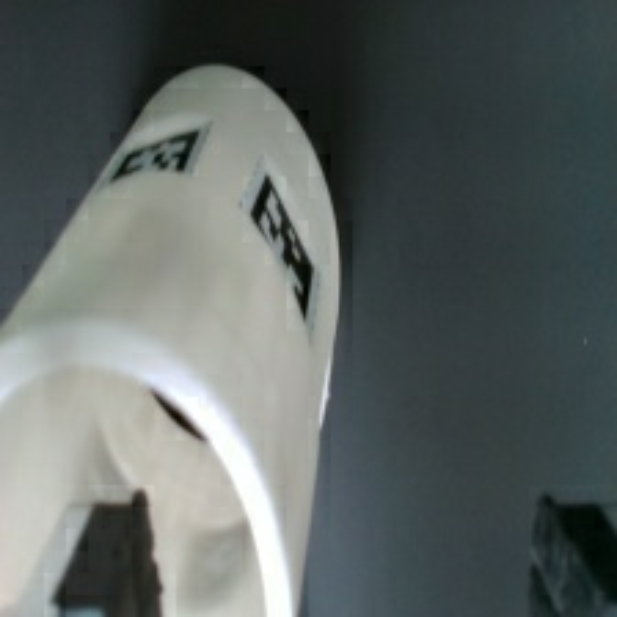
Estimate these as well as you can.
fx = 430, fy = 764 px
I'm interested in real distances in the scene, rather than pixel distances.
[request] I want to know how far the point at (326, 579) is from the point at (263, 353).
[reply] 128mm
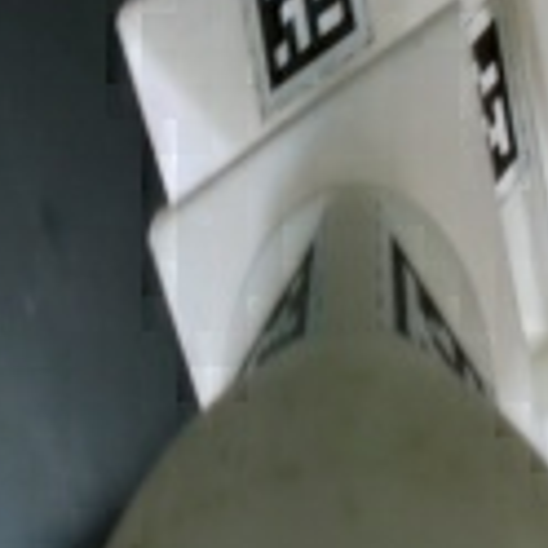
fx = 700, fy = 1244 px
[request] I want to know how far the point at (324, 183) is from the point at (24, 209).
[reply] 108mm
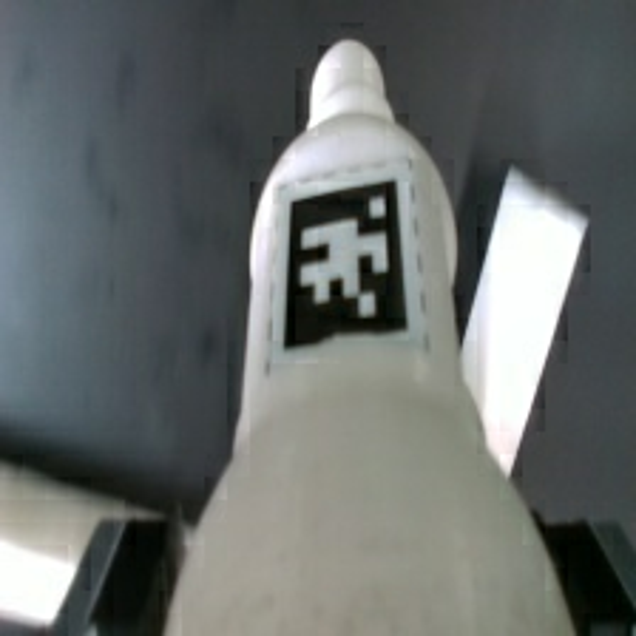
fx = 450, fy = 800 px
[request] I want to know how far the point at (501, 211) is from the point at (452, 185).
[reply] 23mm
